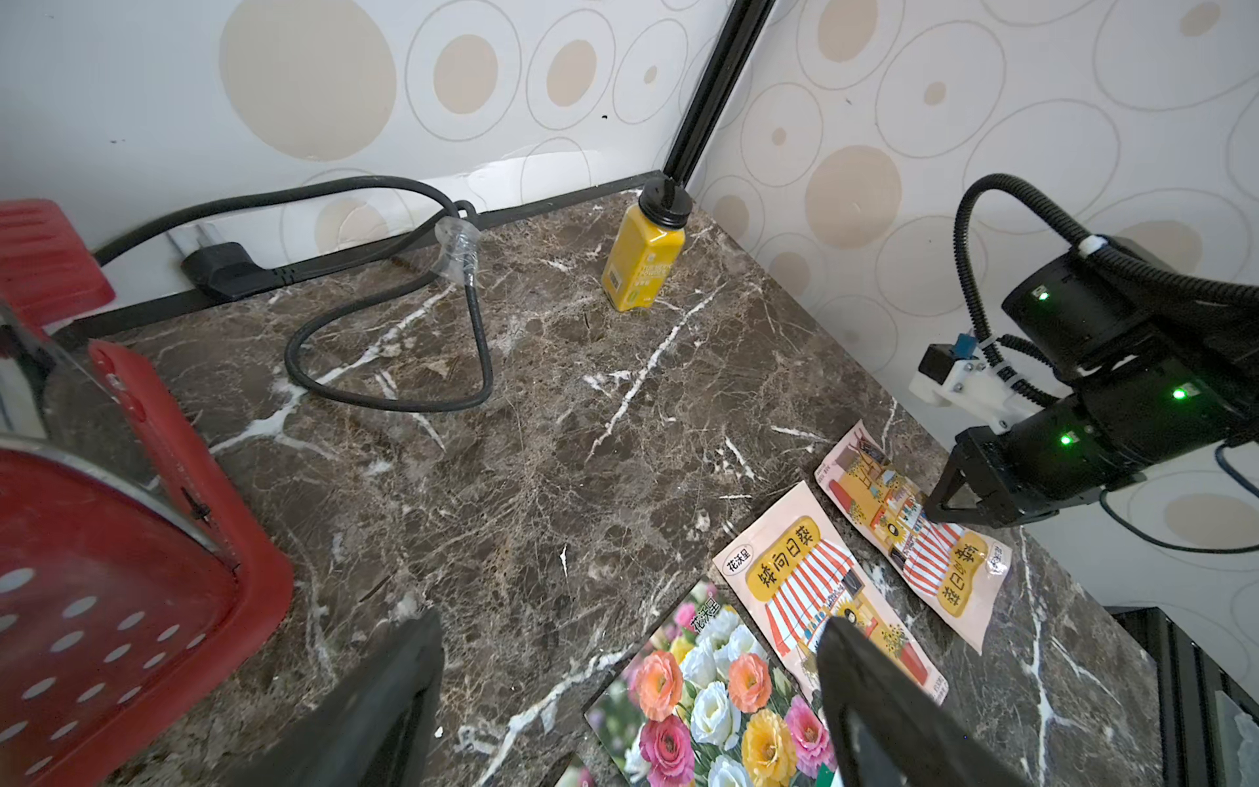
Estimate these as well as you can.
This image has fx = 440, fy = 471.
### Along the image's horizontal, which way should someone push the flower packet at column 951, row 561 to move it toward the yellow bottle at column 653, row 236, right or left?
left

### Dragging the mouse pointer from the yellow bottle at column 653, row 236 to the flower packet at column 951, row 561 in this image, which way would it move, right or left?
right

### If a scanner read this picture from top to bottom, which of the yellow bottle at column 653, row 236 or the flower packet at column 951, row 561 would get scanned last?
the flower packet

